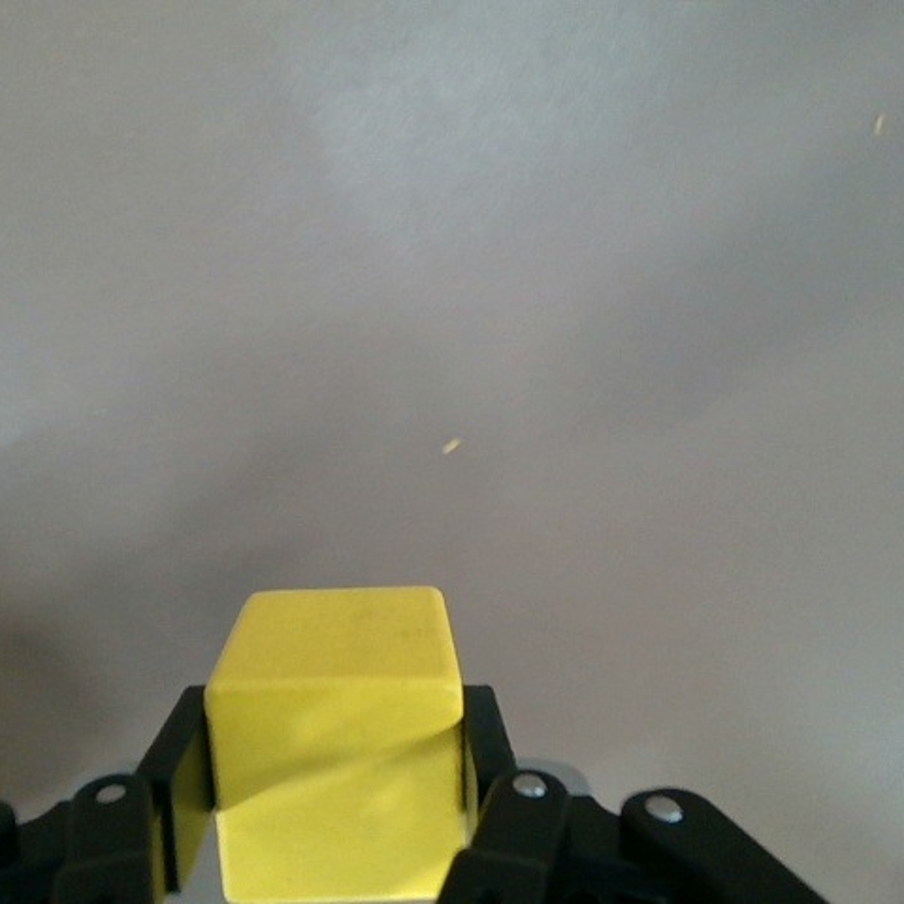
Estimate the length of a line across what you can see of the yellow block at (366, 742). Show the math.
Actual size ≈ 4.8 cm
Opposite edges: (210, 757), (465, 734)
Apparent size = √((465 − 210)² + (757 − 734)²) = 256 px
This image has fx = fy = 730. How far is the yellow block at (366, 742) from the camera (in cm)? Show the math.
Depth = focal length × actual size / apparent size = 730 × 4.8 / 256 = 13.7 cm
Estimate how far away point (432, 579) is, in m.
0.382
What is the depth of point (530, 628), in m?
0.393
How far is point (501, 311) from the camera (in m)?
0.347
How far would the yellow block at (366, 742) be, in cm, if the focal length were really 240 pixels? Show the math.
Depth = focal length × actual size / apparent size = 240 × 4.8 / 256 = 4.5 cm
